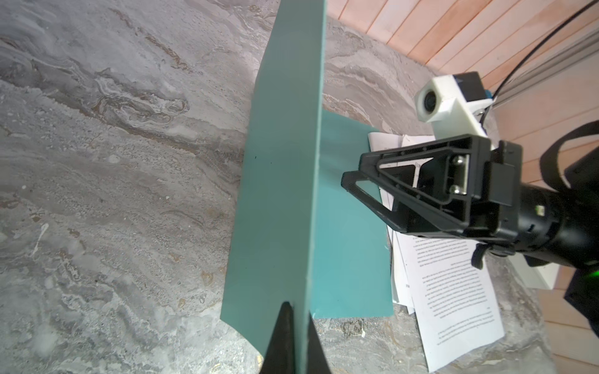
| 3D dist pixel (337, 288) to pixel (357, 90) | 34.9 cm |
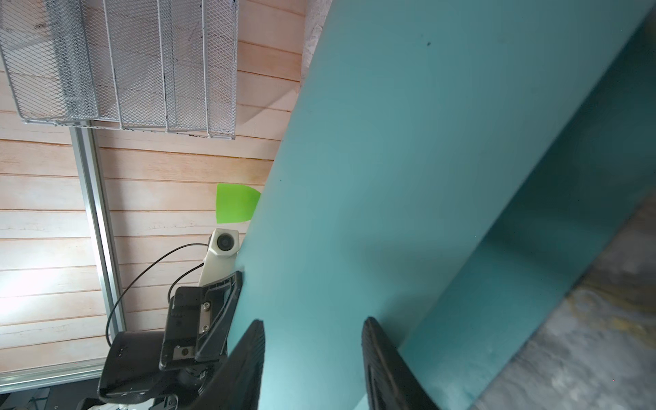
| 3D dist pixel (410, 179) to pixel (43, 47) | 57.3 cm |
